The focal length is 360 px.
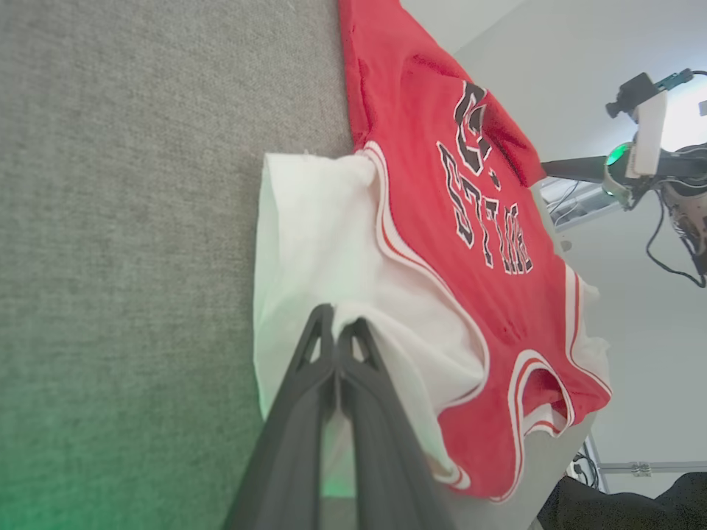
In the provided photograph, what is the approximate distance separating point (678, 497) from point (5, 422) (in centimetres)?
105.5

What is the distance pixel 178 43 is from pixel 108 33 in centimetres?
2.3

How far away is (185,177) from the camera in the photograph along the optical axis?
108mm

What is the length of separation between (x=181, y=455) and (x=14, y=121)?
0.09 meters

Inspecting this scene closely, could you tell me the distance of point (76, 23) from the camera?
0.10 metres

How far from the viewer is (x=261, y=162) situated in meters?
0.13

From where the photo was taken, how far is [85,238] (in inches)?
3.34

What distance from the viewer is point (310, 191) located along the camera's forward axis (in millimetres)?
134

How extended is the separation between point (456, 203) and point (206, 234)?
17.7 cm

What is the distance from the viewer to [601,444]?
141.1cm

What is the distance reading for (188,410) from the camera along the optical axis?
9.5 centimetres

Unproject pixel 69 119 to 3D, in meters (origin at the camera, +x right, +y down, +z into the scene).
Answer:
(-0.073, -0.038, 0.088)

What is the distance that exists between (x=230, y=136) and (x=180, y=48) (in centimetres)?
3.5

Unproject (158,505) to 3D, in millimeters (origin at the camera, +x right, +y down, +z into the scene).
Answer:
(-48, 59, 86)

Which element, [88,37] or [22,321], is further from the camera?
[88,37]

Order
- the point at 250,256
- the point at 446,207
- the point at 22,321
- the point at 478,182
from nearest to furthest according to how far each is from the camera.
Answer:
the point at 22,321, the point at 250,256, the point at 446,207, the point at 478,182

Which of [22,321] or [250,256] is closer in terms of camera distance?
[22,321]

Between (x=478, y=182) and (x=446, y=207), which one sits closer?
(x=446, y=207)

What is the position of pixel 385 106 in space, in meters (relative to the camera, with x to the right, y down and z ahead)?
(0.017, -0.085, 0.194)

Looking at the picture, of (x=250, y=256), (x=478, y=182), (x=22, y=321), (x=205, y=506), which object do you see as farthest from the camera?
(x=478, y=182)

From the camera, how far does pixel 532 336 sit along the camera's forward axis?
0.937 ft

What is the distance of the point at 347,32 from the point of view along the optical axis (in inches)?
7.67

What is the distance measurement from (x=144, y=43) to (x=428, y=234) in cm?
14.5
